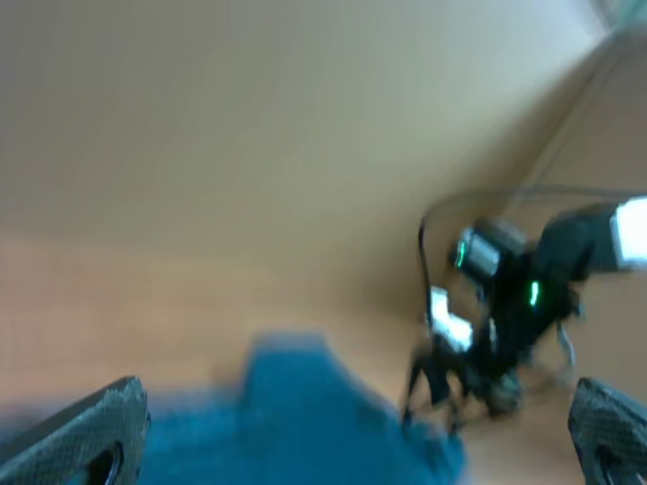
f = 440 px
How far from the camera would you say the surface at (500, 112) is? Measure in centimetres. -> ~87.8 cm
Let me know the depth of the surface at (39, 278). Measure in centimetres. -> ~51.5 cm
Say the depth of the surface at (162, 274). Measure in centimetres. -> ~63.2 cm
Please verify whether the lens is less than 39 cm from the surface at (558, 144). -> nope
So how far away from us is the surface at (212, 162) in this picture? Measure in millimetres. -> ~636 mm
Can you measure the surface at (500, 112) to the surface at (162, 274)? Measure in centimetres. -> ~71.4 cm
